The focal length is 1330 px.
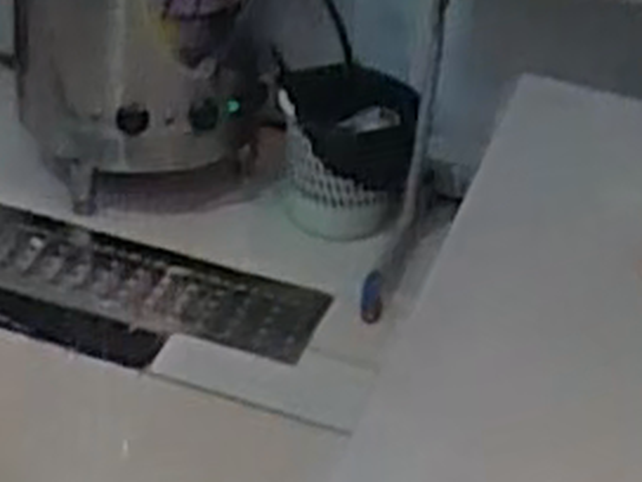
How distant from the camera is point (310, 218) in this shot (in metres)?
2.487

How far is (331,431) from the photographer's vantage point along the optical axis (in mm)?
2091

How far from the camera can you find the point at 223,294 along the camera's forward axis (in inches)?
90.76

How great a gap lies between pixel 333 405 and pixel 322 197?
493 mm

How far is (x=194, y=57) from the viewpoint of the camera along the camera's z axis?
2293mm

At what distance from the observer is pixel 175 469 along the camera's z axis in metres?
2.143

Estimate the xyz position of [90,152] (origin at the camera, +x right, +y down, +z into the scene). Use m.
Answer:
(-0.420, -0.162, 2.413)

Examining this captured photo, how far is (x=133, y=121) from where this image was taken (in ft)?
7.775

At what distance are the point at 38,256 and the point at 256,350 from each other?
0.406m

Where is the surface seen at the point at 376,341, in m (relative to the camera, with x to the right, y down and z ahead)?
(0.089, 0.161, 2.146)

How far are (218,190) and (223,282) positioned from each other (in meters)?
0.217

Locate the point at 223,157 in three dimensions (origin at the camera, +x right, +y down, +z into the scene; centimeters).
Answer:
(-18.0, -15.4, 243.2)

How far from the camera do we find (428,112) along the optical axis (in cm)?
236.8

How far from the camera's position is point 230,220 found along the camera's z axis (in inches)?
97.86

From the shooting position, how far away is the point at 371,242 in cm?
250.1

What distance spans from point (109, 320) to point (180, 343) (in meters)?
0.129
